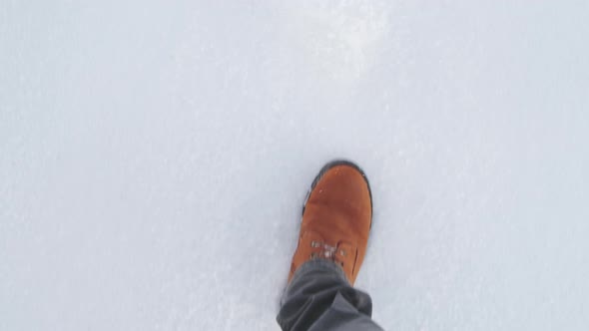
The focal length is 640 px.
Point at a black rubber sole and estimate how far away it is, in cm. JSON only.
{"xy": [327, 168], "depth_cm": 105.9}
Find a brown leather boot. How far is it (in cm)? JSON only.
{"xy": [336, 218], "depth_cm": 106.4}
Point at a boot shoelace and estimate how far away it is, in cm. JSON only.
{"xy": [327, 252], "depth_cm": 103.8}
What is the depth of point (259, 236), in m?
1.065
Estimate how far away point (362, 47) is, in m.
1.062
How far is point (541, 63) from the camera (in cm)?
107.1
